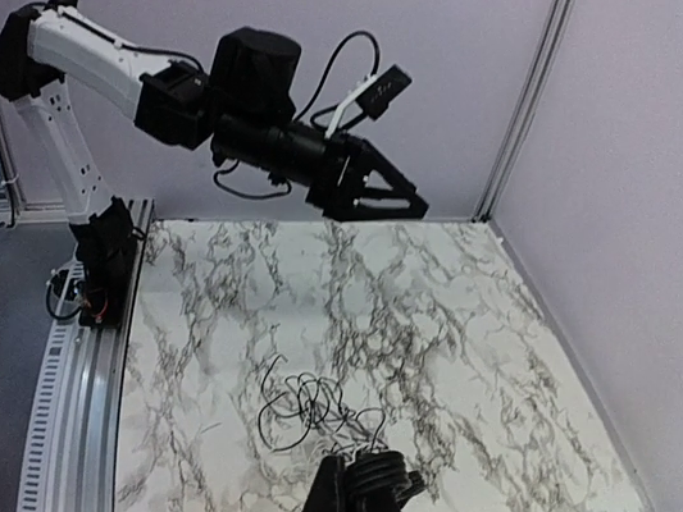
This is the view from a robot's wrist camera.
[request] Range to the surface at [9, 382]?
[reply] about 48.4 cm
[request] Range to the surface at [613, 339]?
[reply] about 61.8 cm
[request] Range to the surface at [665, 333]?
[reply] about 51.5 cm
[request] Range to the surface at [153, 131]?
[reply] about 39.8 cm
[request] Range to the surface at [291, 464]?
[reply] about 49.5 cm
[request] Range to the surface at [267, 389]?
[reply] about 56.9 cm
